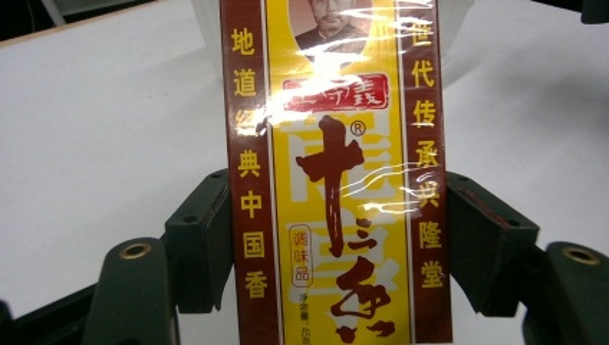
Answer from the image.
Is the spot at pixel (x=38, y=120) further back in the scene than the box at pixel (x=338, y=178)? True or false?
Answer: True.
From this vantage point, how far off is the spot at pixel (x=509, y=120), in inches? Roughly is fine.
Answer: Maybe 10 in.
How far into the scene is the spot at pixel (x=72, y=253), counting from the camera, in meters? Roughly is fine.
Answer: It's roughly 0.18 m from the lens.
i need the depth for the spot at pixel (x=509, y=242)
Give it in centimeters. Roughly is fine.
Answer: 6 cm from the camera.
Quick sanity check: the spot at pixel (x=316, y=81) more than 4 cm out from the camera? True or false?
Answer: True.
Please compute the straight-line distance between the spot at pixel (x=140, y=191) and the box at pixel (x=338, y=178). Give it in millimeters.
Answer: Estimated: 173 mm.
